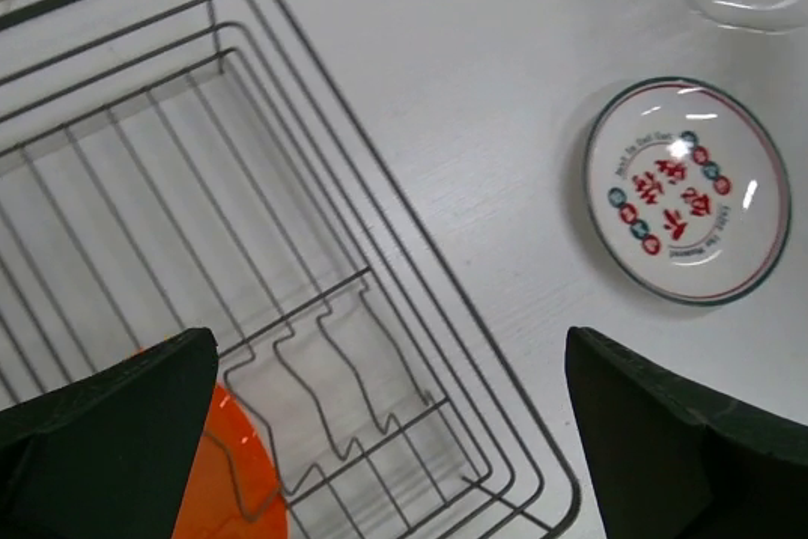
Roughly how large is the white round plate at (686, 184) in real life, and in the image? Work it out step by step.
Real size ≈ 19.8 cm
Edges: (627, 91), (748, 292)
Size in pixels = sqrt((748 - 627)^2 + (292 - 91)^2) = 235 px
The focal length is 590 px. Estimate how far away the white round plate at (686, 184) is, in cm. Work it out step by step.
Distance from the camera = focal length * real size / size in pixels = 590 * 19.8 / 235 = 49.7 cm
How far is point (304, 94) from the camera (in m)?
0.451
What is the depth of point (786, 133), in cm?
54.6
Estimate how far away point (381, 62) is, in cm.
47.5
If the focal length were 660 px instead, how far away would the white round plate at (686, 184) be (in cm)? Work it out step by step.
Distance from the camera = focal length * real size / size in pixels = 660 * 19.8 / 235 = 55.6 cm
